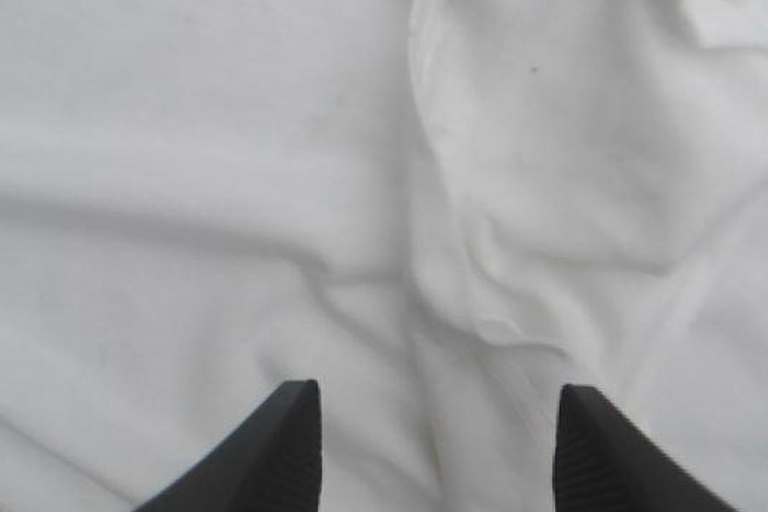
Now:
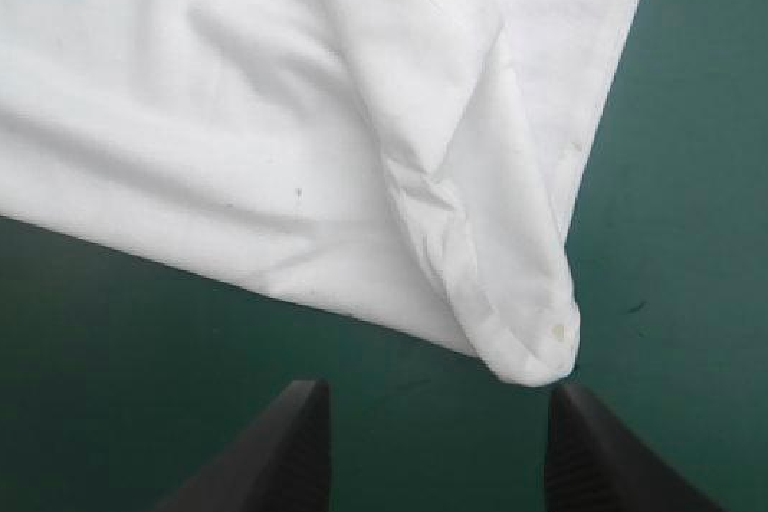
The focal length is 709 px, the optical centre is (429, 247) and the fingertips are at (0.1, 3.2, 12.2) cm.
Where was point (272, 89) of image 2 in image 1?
[349, 465]
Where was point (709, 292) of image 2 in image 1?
out of view
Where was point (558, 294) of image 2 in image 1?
out of view
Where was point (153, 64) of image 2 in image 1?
[210, 404]
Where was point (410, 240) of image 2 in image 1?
out of view
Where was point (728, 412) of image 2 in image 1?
out of view
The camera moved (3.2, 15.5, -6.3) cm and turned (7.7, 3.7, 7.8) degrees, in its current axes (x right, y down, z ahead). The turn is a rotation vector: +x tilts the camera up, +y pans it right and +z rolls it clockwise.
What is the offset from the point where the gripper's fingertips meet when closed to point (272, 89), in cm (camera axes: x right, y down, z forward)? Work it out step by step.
In image 1: (349, 465)
Lens distortion: small
Without the rotation = (349, 465) rotated by (-7.7, -3.7, -7.8) degrees = (336, 589)
Parallax in y = 589 - 89 = 500 px
Pixels from centre = 589 - 247 = 342 px
Depth = (focal length * move down - pixels from centre * move ahead) / parallax = (709 * 15.5 - 342 * (-6.3)) / 500 = (10989.5 - (-2154.6)) / 500 = 13144.1 / 500 = 26.3 cm
Right of the camera = (x - centre x) * depth / focal length = (272 - 429) * 26.3 / 709 = -5.8 cm
Down from the camera = (y - centre y) * depth / focal length = (89 - 247) * 26.3 / 709 = -5.9 cm
Offset = (right, down, depth) - fingertips = (-5.8, -5.9, 26.3) - (0.1, 3.2, 12.2) = (-5.9, -9.1, 14.1) cm
Between the fingers? no
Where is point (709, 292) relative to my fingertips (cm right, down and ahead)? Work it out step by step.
In image 1: out of view, so can't triangulate
Estimated depth ≈ 25.2 cm
Right of the camera = (x - centre x) * depth / focal length = (709 - 429) * 25.2 / 709 = 10.0 cm
Down from the camera = (y - centre y) * depth / focal length = (292 - 247) * 25.2 / 709 = 1.6 cm
Offset = (right, down, depth) - fingertips = (10.0, 1.6, 25.2) - (0.1, 3.2, 12.2) = (9.9, -1.6, 13.0) cm
Between the fingers? no
